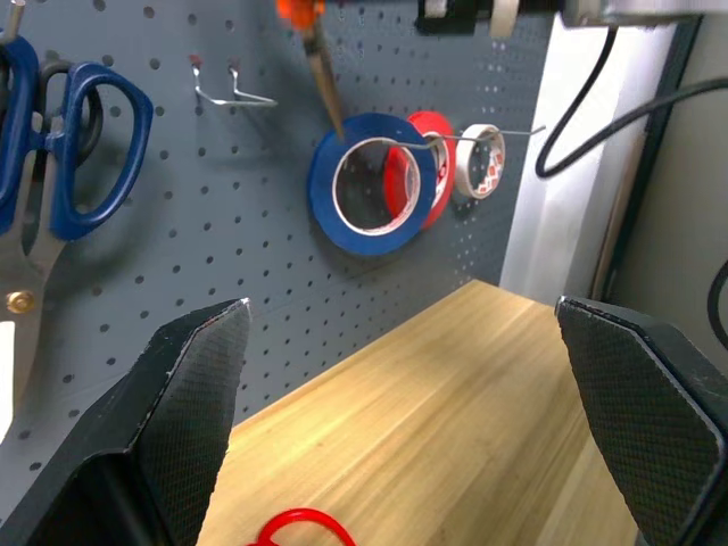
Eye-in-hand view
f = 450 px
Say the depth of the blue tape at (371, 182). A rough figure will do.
0.41 metres

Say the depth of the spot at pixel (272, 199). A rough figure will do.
0.34 metres

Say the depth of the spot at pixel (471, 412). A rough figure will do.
0.43 metres

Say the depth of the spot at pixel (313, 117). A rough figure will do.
0.34 metres

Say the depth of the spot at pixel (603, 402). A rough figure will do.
0.08 metres

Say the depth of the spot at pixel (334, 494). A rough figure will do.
0.33 metres

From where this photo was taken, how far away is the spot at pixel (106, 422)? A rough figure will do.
0.06 metres

